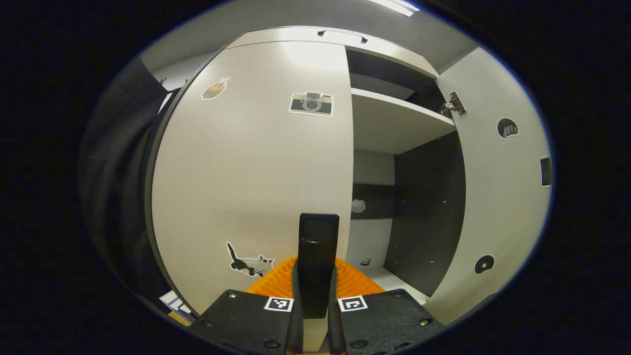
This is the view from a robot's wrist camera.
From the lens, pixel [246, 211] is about 147 mm away.
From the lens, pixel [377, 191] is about 475 mm away.
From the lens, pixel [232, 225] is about 144 mm away.
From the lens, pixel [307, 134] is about 162 mm away.
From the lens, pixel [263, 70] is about 170 mm away.
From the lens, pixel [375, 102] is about 206 mm away.
